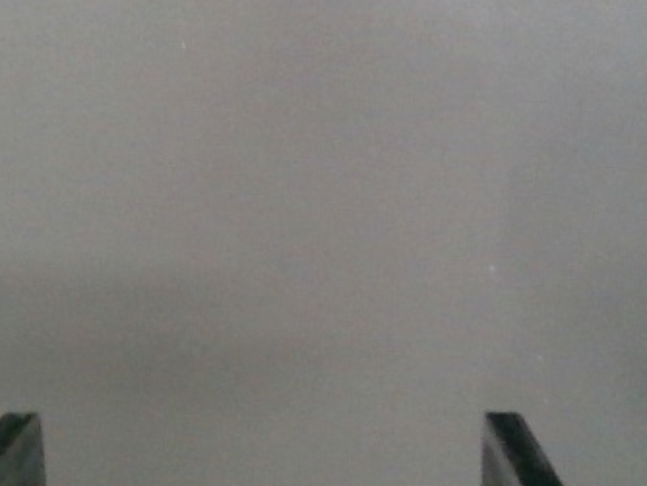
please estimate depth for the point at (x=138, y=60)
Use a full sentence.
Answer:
The distance between the lens and the point at (x=138, y=60) is 23.4 in.
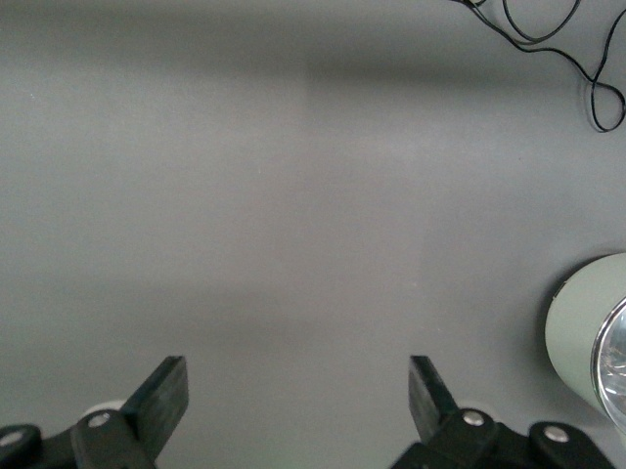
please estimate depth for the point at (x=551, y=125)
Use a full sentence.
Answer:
The distance between the lens and the point at (x=551, y=125) is 22.5 in.
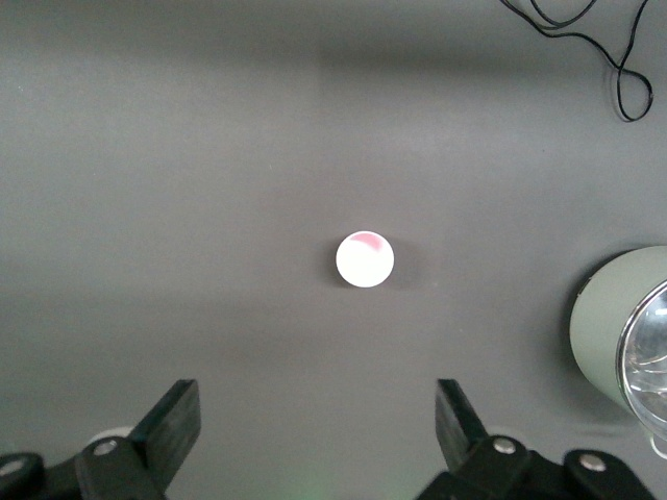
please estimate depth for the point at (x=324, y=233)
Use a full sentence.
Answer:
The distance between the lens and the point at (x=324, y=233) is 24.5 in.
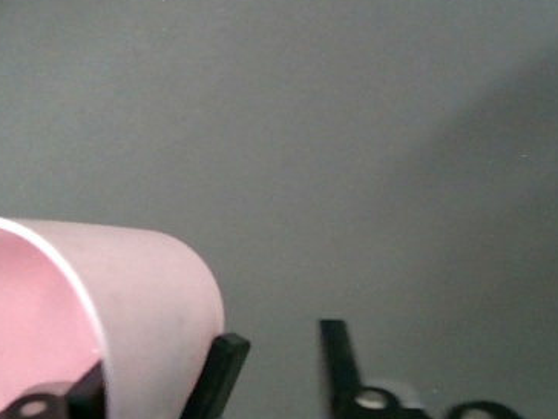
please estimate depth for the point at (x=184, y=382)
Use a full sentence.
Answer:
The distance between the lens and the point at (x=184, y=382) is 6.2 in.
